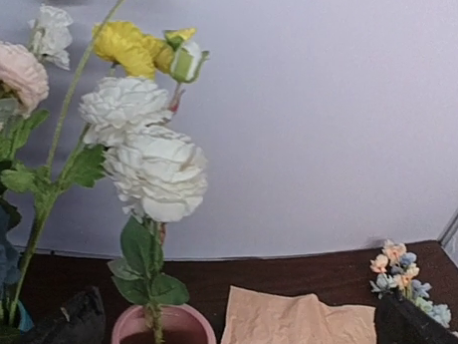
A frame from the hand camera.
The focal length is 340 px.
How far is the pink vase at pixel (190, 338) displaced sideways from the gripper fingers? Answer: 4.5 cm to the left
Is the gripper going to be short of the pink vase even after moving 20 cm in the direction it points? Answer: no
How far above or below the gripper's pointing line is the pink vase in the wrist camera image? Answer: 19.1 cm down
